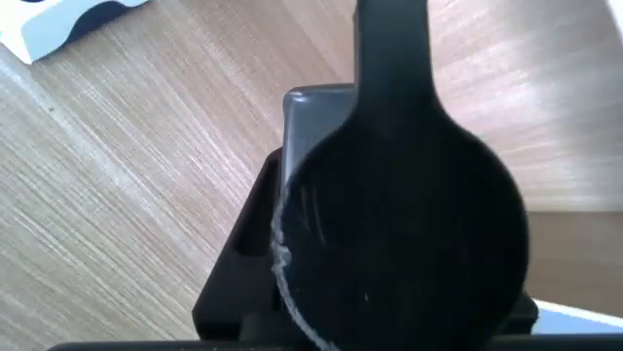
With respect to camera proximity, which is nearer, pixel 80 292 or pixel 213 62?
pixel 80 292

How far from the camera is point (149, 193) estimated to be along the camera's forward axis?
0.26m

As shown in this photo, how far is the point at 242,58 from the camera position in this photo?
12.37 inches

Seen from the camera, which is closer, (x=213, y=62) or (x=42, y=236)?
(x=42, y=236)

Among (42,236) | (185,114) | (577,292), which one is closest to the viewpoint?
(42,236)

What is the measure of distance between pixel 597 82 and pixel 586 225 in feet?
0.63

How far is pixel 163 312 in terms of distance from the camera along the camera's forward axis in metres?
0.26

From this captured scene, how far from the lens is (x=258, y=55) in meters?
0.32

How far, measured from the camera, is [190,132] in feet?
0.92

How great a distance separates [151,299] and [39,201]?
0.11 metres

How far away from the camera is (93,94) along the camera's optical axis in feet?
0.81

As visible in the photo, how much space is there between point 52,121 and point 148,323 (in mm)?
169

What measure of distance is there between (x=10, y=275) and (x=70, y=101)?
0.13 metres

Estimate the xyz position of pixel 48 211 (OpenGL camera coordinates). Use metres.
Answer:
(-0.188, -0.027, -0.224)

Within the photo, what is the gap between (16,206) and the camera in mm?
216

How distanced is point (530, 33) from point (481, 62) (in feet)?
0.18

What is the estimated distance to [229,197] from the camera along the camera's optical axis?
0.959ft

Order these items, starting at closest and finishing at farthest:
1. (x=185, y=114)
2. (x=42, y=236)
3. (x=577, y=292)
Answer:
(x=42, y=236) < (x=185, y=114) < (x=577, y=292)

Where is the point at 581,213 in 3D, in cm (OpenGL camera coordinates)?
(35.6, -5.3, -41.8)

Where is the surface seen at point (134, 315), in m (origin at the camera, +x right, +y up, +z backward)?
(-0.138, -0.111, -0.245)

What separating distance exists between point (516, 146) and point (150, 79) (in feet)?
1.42

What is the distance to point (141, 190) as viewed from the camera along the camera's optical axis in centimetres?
25.6
